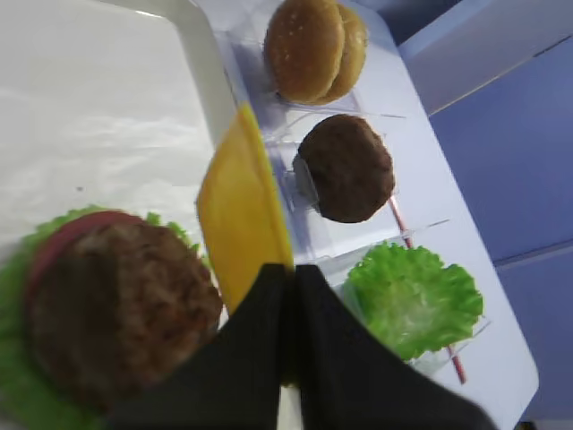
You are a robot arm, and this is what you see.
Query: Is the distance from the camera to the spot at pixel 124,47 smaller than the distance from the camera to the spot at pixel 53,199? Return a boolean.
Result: False
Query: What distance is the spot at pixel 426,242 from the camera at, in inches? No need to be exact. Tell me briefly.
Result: Looks like 21 inches.
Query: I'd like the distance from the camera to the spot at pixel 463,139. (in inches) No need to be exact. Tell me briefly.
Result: The spot at pixel 463,139 sits about 42 inches away.
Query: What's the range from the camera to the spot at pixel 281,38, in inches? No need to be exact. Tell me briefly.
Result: I'd estimate 14 inches.
